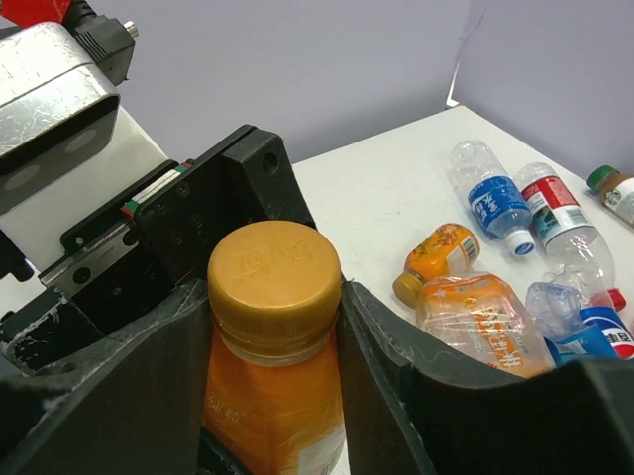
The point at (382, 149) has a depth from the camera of 31 inches.
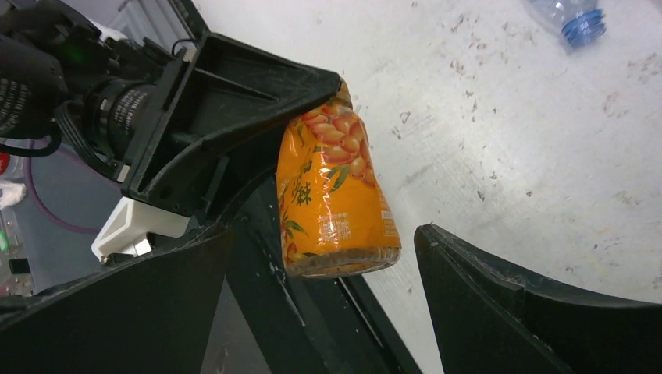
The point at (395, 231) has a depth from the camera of 7 inches.
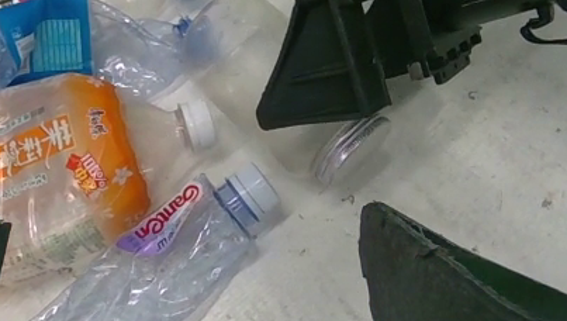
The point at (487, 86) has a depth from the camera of 17 inches.
